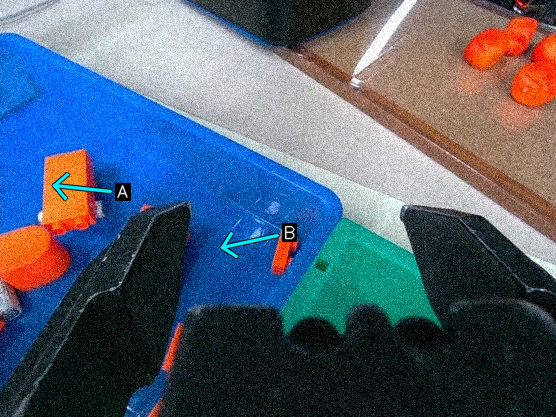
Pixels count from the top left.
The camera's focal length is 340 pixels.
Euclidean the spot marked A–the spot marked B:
12 cm.
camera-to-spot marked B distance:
23 cm.
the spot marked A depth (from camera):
23 cm.
